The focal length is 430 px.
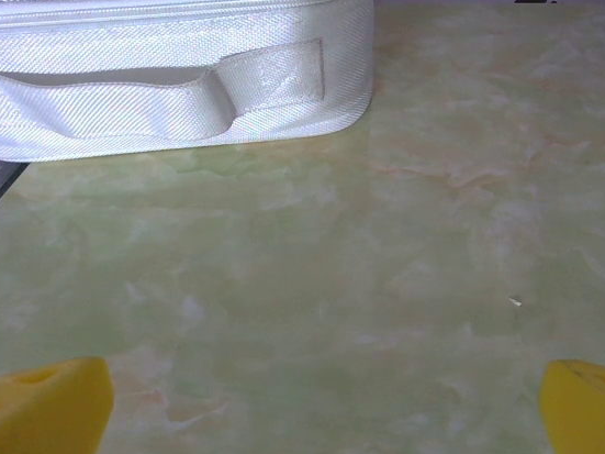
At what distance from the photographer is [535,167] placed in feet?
0.745

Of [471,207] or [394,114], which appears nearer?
[471,207]

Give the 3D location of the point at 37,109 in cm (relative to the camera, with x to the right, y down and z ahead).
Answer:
(-13.8, -6.1, 22.7)

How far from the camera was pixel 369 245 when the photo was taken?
0.203 m

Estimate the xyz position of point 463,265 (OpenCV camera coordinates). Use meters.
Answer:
(0.073, 0.017, 0.191)

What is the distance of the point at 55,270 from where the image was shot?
0.210 metres

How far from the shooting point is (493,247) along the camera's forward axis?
196mm

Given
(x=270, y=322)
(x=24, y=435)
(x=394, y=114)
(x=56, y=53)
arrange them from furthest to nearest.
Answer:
1. (x=394, y=114)
2. (x=56, y=53)
3. (x=270, y=322)
4. (x=24, y=435)

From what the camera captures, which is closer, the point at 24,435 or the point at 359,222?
the point at 24,435

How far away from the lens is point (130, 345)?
7.13 inches

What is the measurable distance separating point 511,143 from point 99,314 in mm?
231

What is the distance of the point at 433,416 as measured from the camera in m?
0.153

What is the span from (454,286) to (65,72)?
0.689ft

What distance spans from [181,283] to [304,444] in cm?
8.9

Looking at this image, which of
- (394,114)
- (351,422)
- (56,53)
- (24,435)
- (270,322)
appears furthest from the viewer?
(394,114)

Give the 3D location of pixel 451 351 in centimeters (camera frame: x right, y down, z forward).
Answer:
(5.8, 4.9, 16.7)

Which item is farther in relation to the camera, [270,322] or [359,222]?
[359,222]

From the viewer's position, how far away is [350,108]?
0.822ft

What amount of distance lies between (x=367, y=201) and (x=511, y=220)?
7.1cm

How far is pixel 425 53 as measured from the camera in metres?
0.311

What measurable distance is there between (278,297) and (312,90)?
0.112m

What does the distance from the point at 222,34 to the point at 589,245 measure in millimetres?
195

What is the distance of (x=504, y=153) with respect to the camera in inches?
9.29
